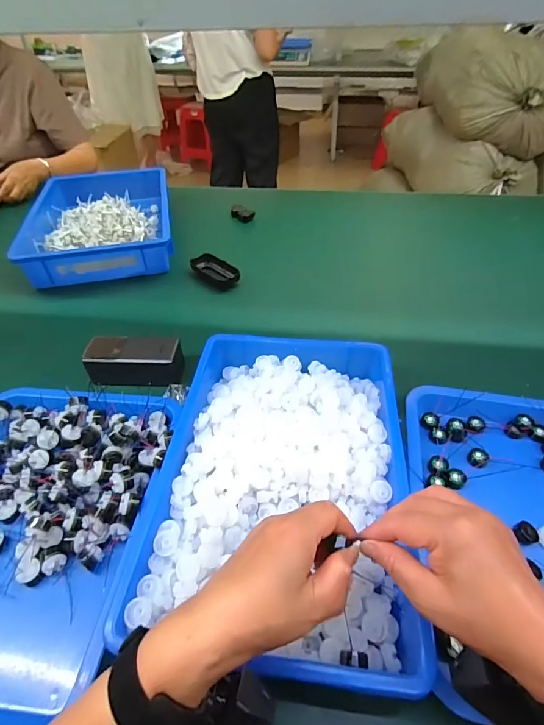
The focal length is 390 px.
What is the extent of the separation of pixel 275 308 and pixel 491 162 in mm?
1581

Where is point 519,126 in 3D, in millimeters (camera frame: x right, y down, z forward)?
(1025, -979, 1618)

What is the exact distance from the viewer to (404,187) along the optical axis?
2313 millimetres

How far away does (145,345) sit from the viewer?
562mm

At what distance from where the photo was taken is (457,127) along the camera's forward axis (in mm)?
1767

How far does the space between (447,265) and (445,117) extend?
1356mm

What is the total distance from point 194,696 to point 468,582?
170mm

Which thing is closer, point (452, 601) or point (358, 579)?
point (452, 601)

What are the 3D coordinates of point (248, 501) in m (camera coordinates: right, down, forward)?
(-0.024, 0.144, 0.404)

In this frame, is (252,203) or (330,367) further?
(252,203)

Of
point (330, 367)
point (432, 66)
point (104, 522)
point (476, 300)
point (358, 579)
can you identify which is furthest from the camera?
point (432, 66)

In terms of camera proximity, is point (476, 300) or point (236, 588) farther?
point (476, 300)

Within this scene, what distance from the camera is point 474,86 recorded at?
5.353ft

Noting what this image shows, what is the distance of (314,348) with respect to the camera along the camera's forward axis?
540 mm

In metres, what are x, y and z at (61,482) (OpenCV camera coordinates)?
(-0.223, 0.127, 0.414)

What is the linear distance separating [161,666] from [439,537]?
17.9 cm

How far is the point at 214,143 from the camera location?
204.6 centimetres

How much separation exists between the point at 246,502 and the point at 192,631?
176mm

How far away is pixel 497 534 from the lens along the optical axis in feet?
0.793

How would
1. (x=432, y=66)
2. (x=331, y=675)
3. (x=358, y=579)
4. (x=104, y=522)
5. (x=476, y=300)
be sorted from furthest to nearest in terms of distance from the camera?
1. (x=432, y=66)
2. (x=476, y=300)
3. (x=104, y=522)
4. (x=358, y=579)
5. (x=331, y=675)

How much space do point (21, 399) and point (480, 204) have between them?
1.081 meters

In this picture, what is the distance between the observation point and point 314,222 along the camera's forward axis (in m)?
0.961

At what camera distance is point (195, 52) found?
178.3cm
